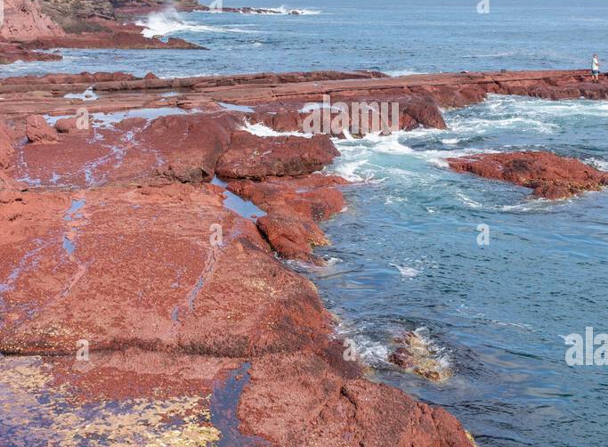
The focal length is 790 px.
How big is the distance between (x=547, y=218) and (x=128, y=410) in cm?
1401

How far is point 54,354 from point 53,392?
1212 millimetres

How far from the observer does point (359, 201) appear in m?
22.9

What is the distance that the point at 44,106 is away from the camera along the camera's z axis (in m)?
33.1

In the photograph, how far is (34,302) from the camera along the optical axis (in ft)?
44.9

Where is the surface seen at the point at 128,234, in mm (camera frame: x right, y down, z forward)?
(-3532, 207, 16321)

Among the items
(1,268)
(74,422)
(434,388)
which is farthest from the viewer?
(1,268)

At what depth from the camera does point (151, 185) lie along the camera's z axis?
20.9m

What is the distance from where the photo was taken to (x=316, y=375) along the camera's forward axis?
38.4 ft

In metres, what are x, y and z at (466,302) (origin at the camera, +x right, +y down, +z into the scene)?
(3.26, 1.57, 15.83)

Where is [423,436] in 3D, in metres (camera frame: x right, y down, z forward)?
(1.52, 2.69, 10.20)

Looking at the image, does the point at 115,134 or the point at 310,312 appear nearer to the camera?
the point at 310,312

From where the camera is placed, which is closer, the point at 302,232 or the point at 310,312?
the point at 310,312

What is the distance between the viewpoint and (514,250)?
18829 mm

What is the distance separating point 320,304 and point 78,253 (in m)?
4.70

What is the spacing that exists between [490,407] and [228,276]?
17.2ft

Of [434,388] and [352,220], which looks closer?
[434,388]

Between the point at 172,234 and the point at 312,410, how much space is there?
666 cm

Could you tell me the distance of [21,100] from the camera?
35.0m

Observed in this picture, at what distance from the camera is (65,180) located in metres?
22.0

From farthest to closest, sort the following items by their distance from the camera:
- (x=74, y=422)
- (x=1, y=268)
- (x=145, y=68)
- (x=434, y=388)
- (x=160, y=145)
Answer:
(x=145, y=68)
(x=160, y=145)
(x=1, y=268)
(x=434, y=388)
(x=74, y=422)

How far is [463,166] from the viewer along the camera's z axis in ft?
87.1

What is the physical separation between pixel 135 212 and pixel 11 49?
46085mm
